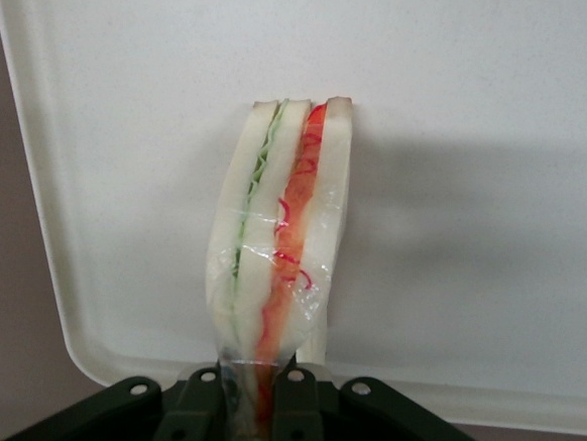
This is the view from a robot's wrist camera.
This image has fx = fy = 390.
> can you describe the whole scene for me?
a clear-wrapped sandwich made with pale bread is held at its lower end by a black gripper. behind it is a white tray with rounded corners and a raised rim, with a soft shadow falling to the right. a brownish-grey surface shows around the edge of the tray.
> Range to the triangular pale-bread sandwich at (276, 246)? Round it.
6 in
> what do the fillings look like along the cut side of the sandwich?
they make a thin wavy green stripe and a wider orange-red stripe with curly red bits.
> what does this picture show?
a black gripper holding a plastic-wrapped sandwich with red and green fillings over a white tray.
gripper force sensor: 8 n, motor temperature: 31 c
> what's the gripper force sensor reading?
the gripper force sensor reads 8 n.
